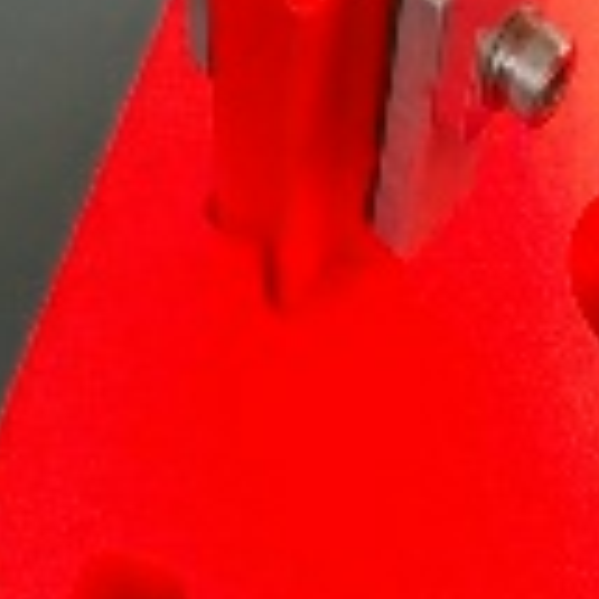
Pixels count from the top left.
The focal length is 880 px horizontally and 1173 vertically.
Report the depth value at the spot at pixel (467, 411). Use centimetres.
14.3 centimetres
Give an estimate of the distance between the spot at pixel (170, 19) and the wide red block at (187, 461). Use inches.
3.2 inches
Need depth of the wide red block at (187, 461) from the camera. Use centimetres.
13.8 centimetres
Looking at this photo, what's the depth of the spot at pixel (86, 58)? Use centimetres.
25.9 centimetres
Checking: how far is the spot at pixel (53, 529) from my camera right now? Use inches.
5.2 inches
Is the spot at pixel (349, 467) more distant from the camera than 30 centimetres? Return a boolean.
false
